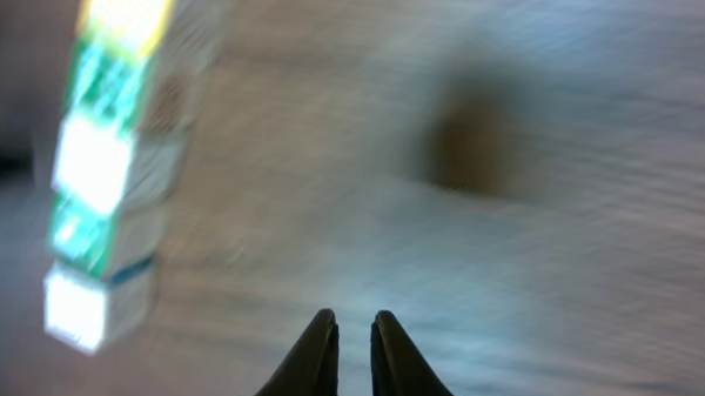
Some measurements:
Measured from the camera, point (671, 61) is four inches away.
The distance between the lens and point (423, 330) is six inches.
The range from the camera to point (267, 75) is six inches.
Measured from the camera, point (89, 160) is six inches away.
